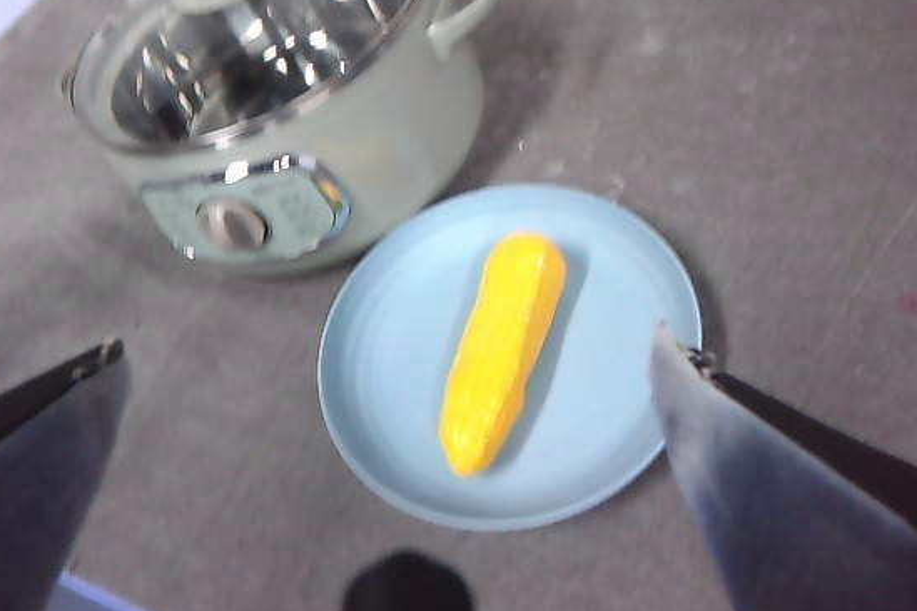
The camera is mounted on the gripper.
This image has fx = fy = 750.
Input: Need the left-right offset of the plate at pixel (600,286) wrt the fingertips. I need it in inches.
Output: 4.4 inches right, more or less.
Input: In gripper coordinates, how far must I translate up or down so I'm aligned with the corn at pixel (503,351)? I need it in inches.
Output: Go 4.9 inches down.
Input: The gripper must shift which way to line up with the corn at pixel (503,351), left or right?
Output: right
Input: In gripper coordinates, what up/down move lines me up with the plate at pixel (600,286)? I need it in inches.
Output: You'd move 4.5 inches down.
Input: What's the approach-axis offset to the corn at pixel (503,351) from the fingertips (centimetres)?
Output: The corn at pixel (503,351): 20.4 centimetres.
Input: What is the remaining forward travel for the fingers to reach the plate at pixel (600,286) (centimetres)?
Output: Around 25.6 centimetres to go.
